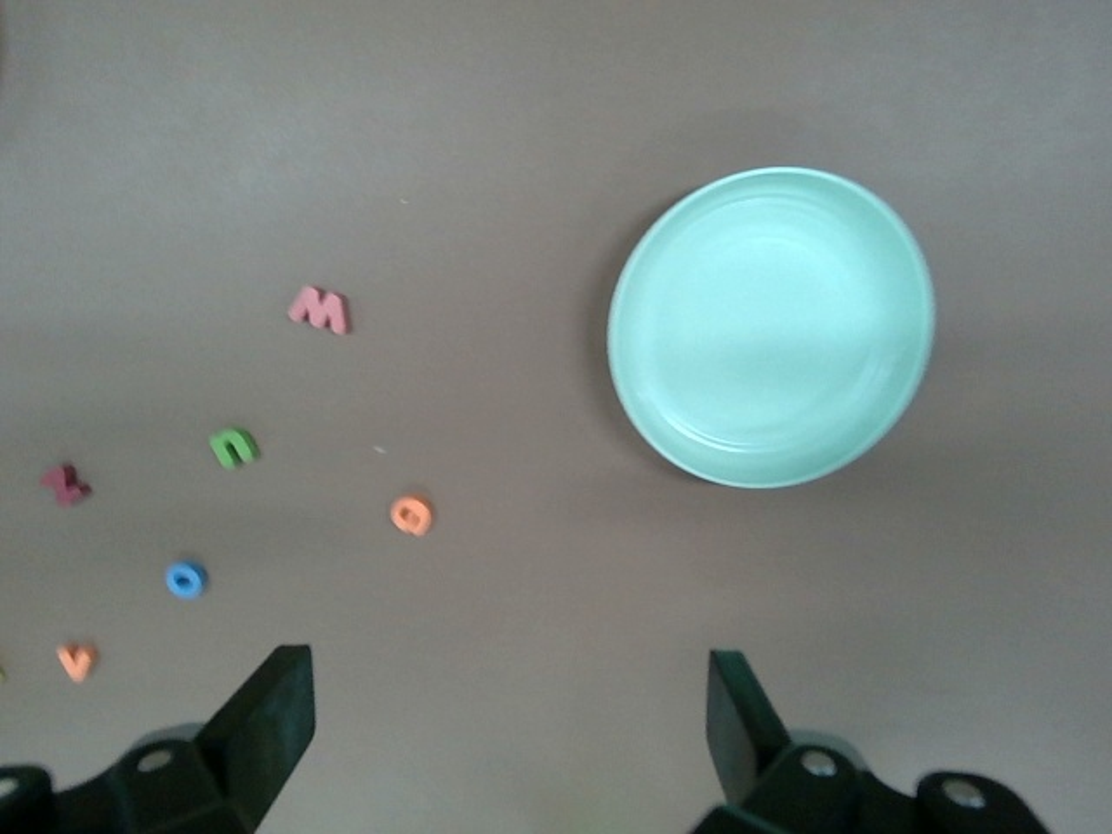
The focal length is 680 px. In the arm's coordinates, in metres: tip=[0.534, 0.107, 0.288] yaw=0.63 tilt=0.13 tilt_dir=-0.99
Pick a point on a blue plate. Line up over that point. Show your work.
Blue plate: at (774, 304)
Spot straight below the gripper: (542, 401)
Offset right in the picture ≈ 0.148 m
Offset up in the picture ≈ 0.064 m
Picture right, in the arm's axes = (cos(yaw), sin(yaw)) = (cos(0.63), sin(0.63)) = (0.808, 0.589)
Picture up, in the arm's axes = (-sin(yaw), cos(yaw)) = (-0.589, 0.808)
Move = offset right * picture right + offset up * picture up = 0.148 * (0.808, 0.589) + 0.064 * (-0.589, 0.808) = (0.082, 0.139) m
New position = tip + move = (0.534, 0.107) + (0.082, 0.139) = (0.616, 0.246) m
Distance to move = sqrt(0.082^2 + 0.139^2) = 0.161 m
Lined up before moving (within 0.02 m)? 0.161 >= 0.02, so no
